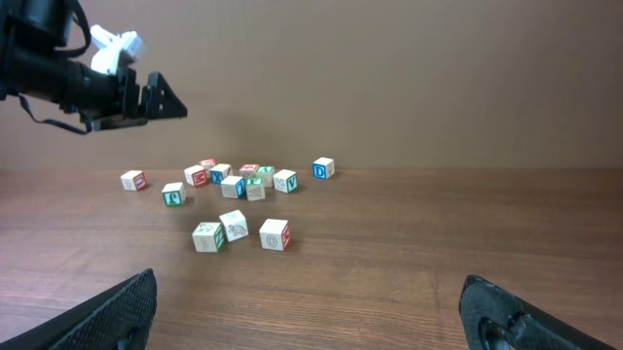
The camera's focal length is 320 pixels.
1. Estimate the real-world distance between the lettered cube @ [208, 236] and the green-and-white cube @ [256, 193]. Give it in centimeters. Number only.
14.9
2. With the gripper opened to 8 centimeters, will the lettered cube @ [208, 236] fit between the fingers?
yes
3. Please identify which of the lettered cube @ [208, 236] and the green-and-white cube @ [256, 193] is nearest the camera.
lettered cube
